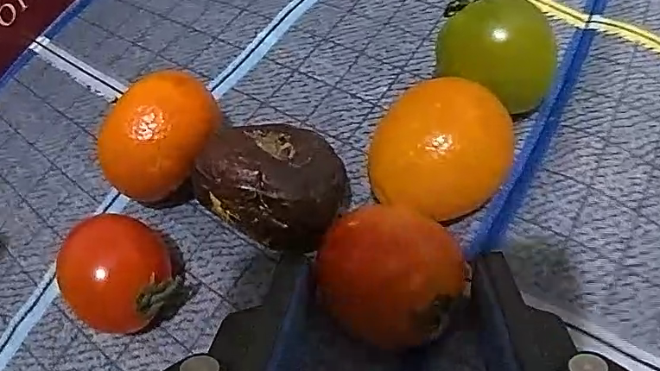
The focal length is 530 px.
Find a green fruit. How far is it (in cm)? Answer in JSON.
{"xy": [502, 45], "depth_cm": 13.9}
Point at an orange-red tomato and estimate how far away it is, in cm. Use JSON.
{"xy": [117, 278], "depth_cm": 10.9}
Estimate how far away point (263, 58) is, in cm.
18.3
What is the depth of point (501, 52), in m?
0.14
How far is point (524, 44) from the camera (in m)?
0.14
